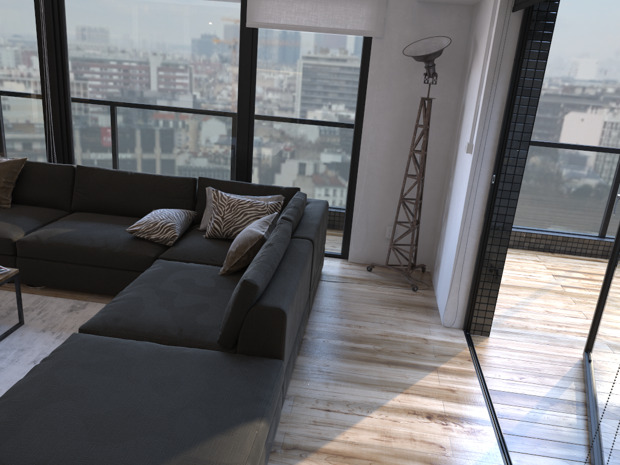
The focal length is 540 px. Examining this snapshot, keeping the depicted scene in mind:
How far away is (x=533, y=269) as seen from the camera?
4.83 meters

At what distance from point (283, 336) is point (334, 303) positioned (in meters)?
1.44

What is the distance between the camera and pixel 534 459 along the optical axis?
8.05 ft

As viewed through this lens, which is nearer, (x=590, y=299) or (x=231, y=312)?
(x=231, y=312)

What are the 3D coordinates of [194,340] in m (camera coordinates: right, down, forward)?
(-0.53, 0.46, 2.47)

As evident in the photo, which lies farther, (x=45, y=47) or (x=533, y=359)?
(x=45, y=47)

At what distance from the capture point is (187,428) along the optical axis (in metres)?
1.85

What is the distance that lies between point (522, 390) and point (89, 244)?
9.12 feet

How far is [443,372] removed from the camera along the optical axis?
3.03m

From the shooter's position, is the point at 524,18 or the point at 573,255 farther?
the point at 573,255

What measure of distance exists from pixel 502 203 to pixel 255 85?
7.06 feet

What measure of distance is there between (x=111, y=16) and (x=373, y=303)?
304 centimetres

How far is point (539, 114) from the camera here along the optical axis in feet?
123

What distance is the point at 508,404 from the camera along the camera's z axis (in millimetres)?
2838

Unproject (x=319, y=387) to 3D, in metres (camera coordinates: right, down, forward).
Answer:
(0.05, 0.76, 2.79)

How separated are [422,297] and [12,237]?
2.86 metres

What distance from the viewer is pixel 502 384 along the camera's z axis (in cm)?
302

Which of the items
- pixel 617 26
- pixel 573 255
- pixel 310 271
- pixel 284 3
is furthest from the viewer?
pixel 617 26

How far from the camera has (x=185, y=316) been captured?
262 centimetres

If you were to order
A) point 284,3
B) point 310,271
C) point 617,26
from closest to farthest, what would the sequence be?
point 310,271 < point 284,3 < point 617,26

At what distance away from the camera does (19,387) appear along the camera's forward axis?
203cm

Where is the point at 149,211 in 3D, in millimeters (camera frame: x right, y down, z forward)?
(-1203, -224, 4033)

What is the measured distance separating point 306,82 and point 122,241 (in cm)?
187
